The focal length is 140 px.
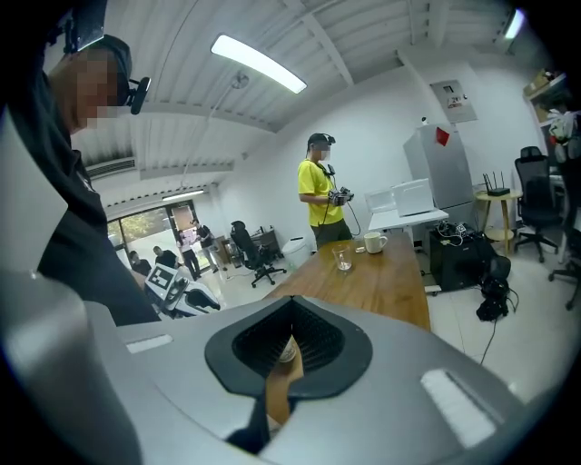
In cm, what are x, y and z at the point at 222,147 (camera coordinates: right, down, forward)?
(-158.4, -184.6, 267.9)

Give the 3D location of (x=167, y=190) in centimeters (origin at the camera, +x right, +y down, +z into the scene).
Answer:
(-394.7, -120.6, 337.8)

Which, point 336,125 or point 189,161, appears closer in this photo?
point 336,125

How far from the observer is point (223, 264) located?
13.249ft

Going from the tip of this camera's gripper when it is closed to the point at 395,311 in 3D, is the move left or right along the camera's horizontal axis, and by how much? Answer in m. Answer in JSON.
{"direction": "right", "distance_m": 0.283}

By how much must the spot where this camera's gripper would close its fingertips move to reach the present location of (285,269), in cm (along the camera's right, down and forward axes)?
(-12.5, 75.2, 252.3)

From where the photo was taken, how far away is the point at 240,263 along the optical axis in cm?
384.0

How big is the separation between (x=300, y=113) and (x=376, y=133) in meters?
1.407

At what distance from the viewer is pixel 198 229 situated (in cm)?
339.9

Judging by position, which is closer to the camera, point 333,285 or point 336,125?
point 333,285

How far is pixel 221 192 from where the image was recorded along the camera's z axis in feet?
14.534

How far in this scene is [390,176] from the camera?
1.629 meters

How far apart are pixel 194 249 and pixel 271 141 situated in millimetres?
3993

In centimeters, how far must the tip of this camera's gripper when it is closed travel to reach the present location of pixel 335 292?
43.7

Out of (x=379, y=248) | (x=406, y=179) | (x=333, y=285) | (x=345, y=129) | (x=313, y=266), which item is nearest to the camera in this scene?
(x=333, y=285)

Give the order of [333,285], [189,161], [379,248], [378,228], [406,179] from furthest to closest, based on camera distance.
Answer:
[189,161], [406,179], [378,228], [379,248], [333,285]

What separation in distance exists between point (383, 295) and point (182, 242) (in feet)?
16.931

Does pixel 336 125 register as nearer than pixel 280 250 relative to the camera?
Yes

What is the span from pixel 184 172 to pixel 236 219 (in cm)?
213.3

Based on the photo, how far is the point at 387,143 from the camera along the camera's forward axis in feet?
4.970

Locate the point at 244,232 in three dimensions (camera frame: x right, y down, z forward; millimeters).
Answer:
(-747, 58, 2089)

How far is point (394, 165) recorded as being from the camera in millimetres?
1551

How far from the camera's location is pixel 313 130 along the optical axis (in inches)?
82.15

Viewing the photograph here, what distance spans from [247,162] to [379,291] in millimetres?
3773

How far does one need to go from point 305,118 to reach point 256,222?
271.0 cm

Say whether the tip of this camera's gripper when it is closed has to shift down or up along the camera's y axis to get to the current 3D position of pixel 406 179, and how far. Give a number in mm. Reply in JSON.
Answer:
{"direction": "up", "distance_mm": 725}

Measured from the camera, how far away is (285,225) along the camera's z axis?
3096 millimetres
